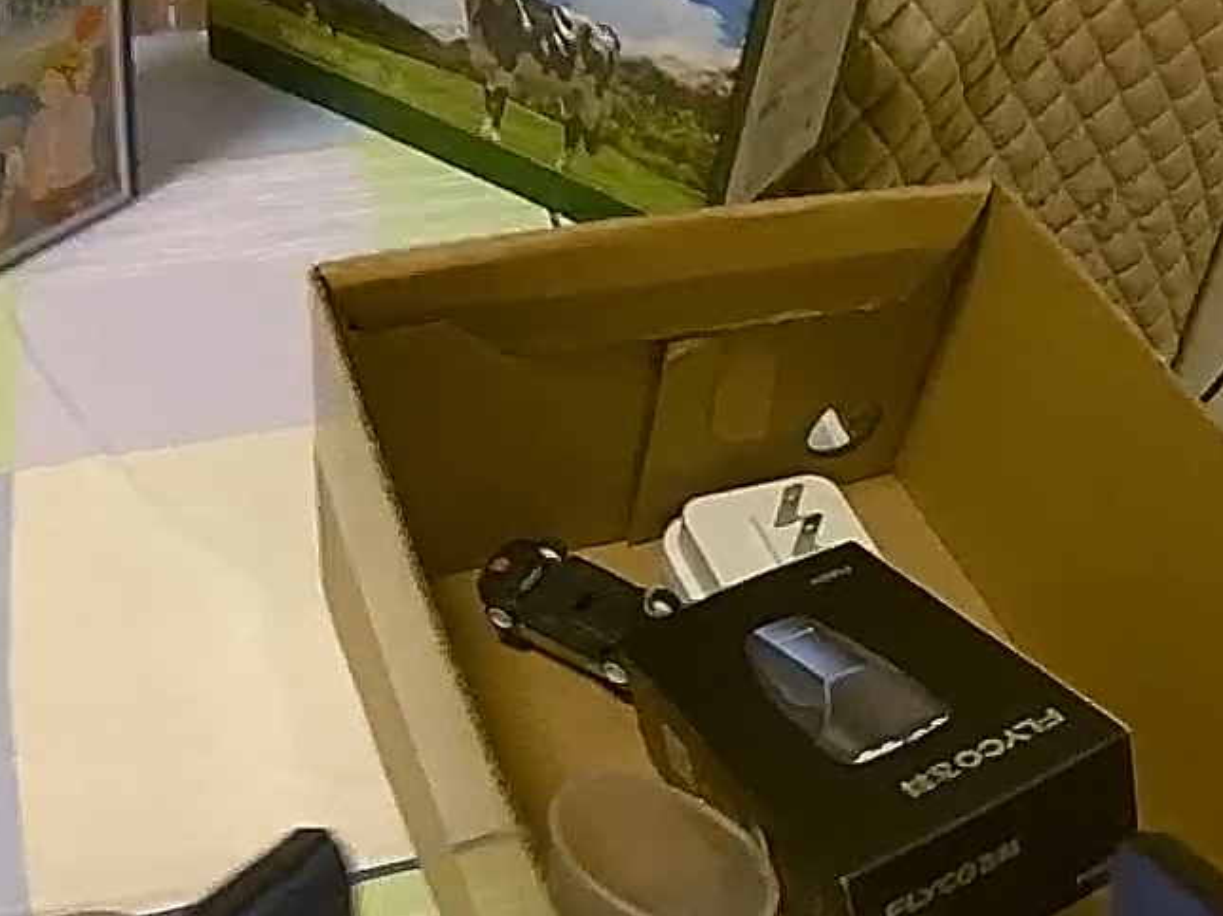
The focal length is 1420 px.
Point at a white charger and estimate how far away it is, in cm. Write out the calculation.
Position in the image: (763, 531)
Endpoints: (664, 557), (851, 509)
Size in pixels = sqrt((851 - 664)^2 + (557 - 509)^2) = 193 px
True size: about 6.1 cm
Depth = focal length * true size / size in pixels = 1420 * 6.1 / 193 = 44.9 cm
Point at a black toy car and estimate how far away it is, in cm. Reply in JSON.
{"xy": [567, 609], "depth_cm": 42.1}
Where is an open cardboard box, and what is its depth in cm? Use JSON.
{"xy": [1153, 486], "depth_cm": 38.7}
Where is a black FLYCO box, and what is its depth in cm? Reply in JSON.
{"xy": [886, 769], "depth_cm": 31.9}
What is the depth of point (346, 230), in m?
0.549
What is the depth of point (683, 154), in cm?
53.3
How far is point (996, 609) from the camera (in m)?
0.473
